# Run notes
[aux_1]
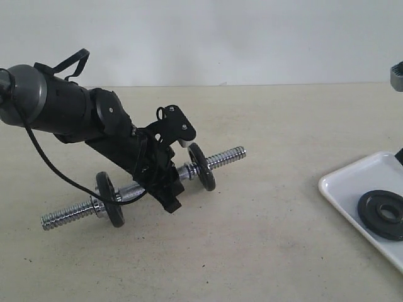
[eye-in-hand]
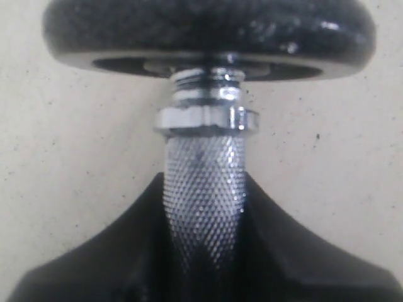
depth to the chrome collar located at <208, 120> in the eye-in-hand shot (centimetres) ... 8.6
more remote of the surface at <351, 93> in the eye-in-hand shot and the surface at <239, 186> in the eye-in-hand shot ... surface at <351, 93> in the eye-in-hand shot
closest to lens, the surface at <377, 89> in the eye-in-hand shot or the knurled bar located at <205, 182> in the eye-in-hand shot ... knurled bar located at <205, 182> in the eye-in-hand shot
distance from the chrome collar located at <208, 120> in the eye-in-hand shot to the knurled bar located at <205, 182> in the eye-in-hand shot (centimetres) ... 1.8
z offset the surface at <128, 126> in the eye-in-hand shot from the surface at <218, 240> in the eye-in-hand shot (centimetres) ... 5.9
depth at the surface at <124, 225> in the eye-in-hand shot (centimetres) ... 8.3
